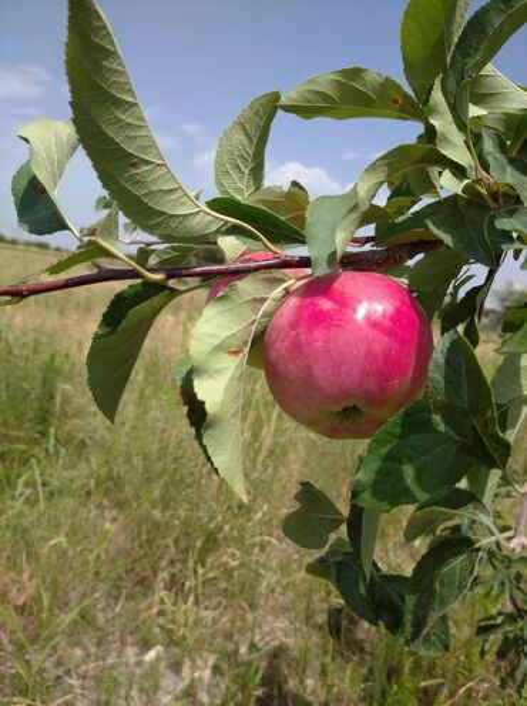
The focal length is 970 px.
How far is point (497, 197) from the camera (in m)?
0.423
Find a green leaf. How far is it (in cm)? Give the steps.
Position in the image: (230, 364)
Edges: (218, 472), (244, 278)
Apparent size = √((244 − 218)² + (472 − 278)²) = 196 px
True size ≈ 8.1 cm
Depth = focal length × true size / apparent size = 970 × 8.1 / 196 = 40.1 cm
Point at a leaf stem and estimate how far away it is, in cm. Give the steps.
Position in the image: (130, 261)
Edges: (93, 238), (161, 281)
Apparent size = √((161 − 93)² + (281 − 238)²) = 80 px
True size ≈ 3.5 cm
Depth = focal length × true size / apparent size = 970 × 3.5 / 80 = 42.4 cm
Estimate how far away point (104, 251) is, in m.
0.401
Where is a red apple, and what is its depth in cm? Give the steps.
Position in the image: (346, 353)
Edges: (282, 407), (413, 298)
Apparent size = √((413 − 282)² + (407 − 298)²) = 170 px
True size ≈ 7.2 cm
Depth = focal length × true size / apparent size = 970 × 7.2 / 170 = 41.1 cm
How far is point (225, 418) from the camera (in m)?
0.401
